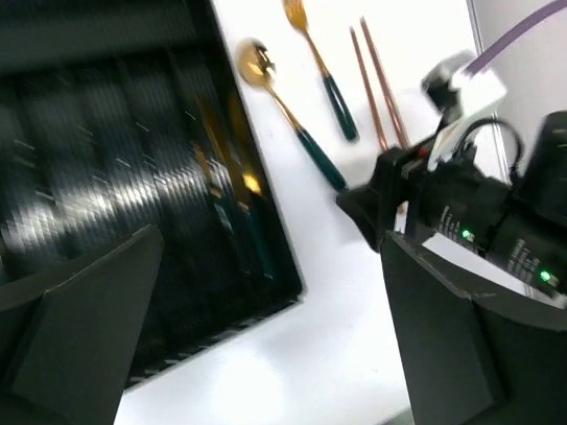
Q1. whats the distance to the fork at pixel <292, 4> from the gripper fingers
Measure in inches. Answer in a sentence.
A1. It measures 15.0 inches.

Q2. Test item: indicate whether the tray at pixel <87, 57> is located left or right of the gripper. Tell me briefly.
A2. Looks like left.

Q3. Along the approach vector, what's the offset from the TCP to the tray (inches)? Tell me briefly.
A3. The tray: 7.9 inches.

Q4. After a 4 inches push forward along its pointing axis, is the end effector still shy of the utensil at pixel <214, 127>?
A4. Yes.

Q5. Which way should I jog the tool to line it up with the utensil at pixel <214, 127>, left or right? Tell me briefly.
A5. Left, no doubt.

